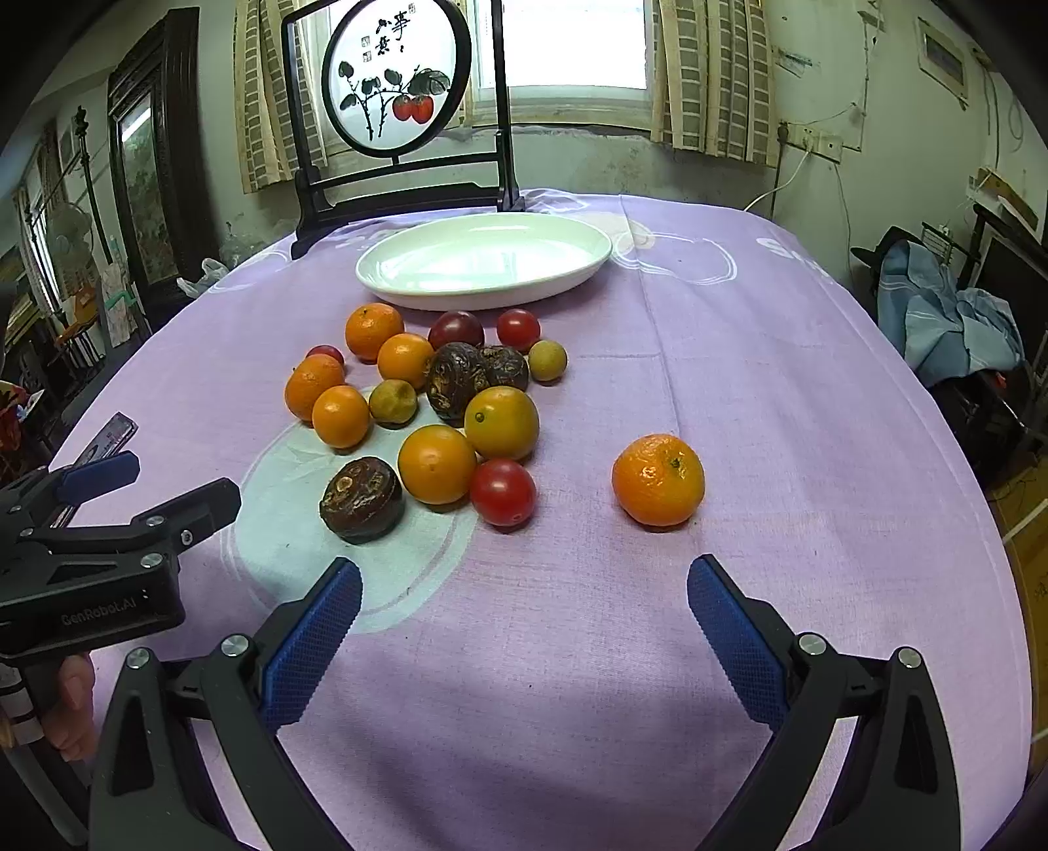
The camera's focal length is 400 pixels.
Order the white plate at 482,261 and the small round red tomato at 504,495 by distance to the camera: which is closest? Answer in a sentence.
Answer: Measured from the camera, the closer of the white plate at 482,261 and the small round red tomato at 504,495 is the small round red tomato.
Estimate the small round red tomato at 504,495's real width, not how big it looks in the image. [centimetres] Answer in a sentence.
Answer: The small round red tomato at 504,495 is roughly 2.9 cm across.
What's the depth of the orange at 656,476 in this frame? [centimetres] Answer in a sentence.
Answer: The estimated depth of the orange at 656,476 from the camera is 16.7 cm.
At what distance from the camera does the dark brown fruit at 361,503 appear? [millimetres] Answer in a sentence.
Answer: The dark brown fruit at 361,503 lies at roughly 171 mm from the camera.
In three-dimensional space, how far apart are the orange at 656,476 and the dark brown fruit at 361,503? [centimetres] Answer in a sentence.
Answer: Measured in 3D, the distance from the orange at 656,476 to the dark brown fruit at 361,503 is 13.1 cm.
